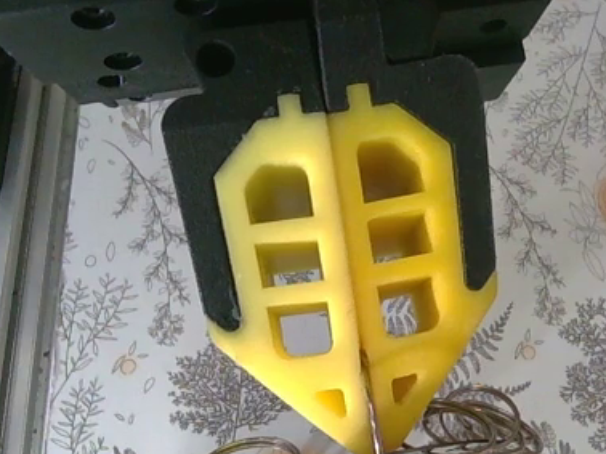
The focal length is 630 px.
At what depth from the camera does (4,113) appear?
1.217ft

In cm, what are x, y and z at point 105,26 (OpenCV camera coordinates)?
(-3.2, -3.3, 10.6)

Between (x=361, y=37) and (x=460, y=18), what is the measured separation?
3.9cm

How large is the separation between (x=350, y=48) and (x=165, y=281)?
0.253 m

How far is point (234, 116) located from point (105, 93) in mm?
46

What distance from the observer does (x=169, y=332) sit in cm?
32.0

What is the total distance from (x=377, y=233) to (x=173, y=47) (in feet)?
0.162

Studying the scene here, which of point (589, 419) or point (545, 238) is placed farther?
point (545, 238)

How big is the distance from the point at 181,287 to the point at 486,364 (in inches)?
6.42

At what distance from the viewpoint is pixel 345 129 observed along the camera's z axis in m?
0.101

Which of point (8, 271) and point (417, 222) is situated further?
point (8, 271)

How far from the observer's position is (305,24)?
0.336ft

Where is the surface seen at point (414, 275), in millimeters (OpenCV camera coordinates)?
(19, 8, 105)

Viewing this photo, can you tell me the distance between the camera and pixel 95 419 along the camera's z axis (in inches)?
11.83

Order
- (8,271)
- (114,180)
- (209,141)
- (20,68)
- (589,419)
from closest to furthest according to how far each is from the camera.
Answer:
1. (209,141)
2. (589,419)
3. (8,271)
4. (114,180)
5. (20,68)

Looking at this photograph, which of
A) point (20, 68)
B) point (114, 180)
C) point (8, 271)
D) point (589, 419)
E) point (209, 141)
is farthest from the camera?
point (20, 68)

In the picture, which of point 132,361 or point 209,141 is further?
point 132,361

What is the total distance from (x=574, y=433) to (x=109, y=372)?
0.232 meters

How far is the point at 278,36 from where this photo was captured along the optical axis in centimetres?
10.2

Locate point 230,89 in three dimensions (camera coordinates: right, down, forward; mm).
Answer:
(-11, -22, 101)

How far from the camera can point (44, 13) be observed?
0.100m

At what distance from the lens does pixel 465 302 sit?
106mm

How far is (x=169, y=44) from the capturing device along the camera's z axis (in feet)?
0.375
